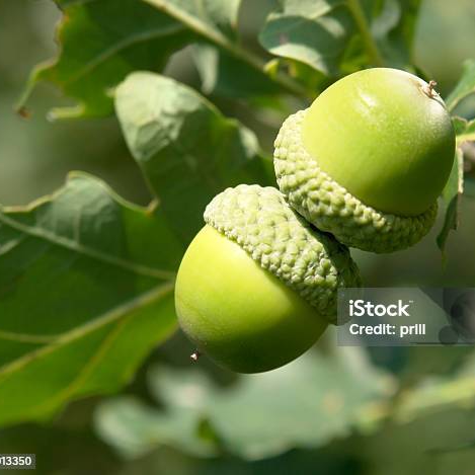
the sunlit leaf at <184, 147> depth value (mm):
178
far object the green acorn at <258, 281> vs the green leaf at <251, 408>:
green leaf
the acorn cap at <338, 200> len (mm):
18
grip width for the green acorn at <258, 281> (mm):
20
